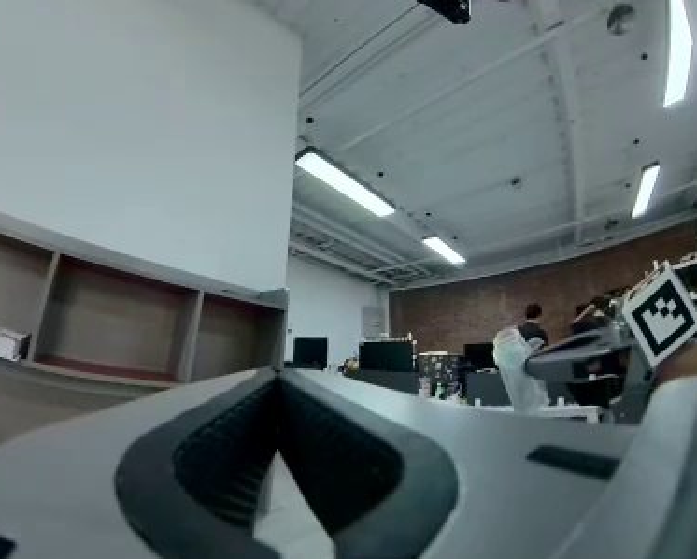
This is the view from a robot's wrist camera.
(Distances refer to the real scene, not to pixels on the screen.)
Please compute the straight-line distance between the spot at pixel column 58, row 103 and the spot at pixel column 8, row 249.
around 1.3 ft

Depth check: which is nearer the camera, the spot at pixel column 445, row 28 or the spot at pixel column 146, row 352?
the spot at pixel column 146, row 352

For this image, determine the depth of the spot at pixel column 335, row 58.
around 5.1 ft

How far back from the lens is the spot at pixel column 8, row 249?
around 1.0 ft

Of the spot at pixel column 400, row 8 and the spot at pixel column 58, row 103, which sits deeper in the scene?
the spot at pixel column 400, row 8

